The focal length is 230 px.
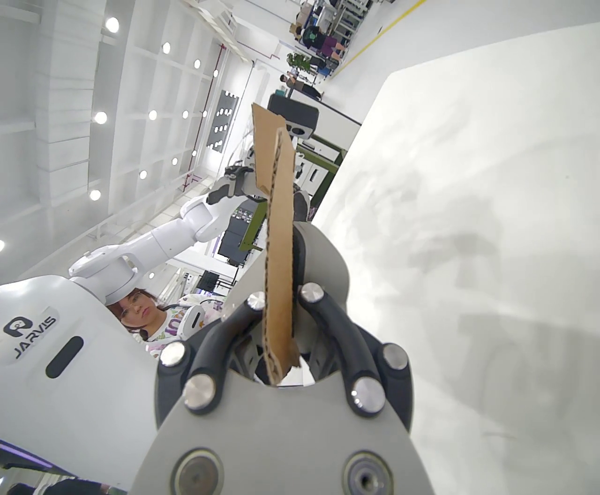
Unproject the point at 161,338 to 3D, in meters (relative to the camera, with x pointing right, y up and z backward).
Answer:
(-0.542, -0.418, -0.873)

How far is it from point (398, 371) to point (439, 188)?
0.894ft

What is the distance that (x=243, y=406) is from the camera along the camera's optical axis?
2.18 inches

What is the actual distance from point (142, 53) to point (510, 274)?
596.8 centimetres

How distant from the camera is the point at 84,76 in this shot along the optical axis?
3.355m

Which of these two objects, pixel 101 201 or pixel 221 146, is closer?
pixel 101 201

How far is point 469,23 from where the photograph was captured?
1.164 m

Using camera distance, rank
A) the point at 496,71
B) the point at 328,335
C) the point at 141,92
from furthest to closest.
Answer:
the point at 141,92
the point at 496,71
the point at 328,335

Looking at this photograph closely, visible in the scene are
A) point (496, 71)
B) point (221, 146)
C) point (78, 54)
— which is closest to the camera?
point (496, 71)

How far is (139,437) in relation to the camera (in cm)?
34.4

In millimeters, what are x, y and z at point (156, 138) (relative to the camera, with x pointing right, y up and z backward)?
(-3362, 2317, -5229)

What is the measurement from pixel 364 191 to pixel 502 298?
12.89 inches

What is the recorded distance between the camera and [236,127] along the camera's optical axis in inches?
243.01

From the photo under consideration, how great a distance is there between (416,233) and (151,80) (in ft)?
20.032

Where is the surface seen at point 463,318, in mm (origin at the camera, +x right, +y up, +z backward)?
(149, -75, -190)

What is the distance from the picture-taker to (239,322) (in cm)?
7.7

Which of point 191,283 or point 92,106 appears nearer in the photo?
point 92,106

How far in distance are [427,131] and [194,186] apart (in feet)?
23.810

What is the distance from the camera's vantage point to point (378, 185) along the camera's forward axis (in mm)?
419

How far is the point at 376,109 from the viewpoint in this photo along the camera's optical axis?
1.780 feet

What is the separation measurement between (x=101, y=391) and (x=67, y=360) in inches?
2.94

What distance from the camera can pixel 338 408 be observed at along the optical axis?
0.055 m

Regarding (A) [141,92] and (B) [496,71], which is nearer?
(B) [496,71]
